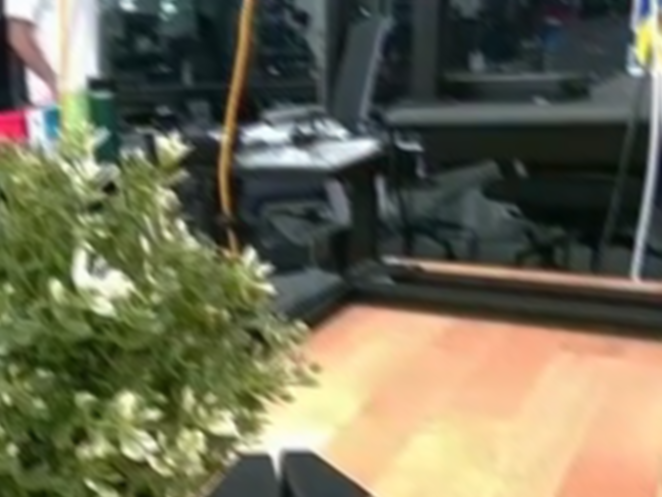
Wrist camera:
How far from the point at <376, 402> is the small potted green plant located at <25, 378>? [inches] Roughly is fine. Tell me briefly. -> ~16 inches
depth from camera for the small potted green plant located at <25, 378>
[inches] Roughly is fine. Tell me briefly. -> That's 10 inches.
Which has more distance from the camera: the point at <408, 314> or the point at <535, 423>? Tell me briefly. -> Probably the point at <408, 314>.
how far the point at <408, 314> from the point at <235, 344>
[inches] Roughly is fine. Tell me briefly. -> The distance is about 21 inches.
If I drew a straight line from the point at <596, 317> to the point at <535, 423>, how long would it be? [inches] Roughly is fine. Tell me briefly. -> Looks like 8 inches.
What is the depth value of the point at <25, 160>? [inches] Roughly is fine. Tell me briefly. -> Looks like 11 inches.
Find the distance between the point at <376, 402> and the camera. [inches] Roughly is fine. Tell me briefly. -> Roughly 24 inches.
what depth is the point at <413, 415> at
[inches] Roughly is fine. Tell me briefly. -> I'd estimate 23 inches.
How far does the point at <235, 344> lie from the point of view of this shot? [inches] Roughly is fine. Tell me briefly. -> 11 inches or so.
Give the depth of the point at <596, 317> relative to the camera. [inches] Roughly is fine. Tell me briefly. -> 30 inches, roughly.
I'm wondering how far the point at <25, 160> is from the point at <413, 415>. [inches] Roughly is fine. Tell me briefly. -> ~15 inches
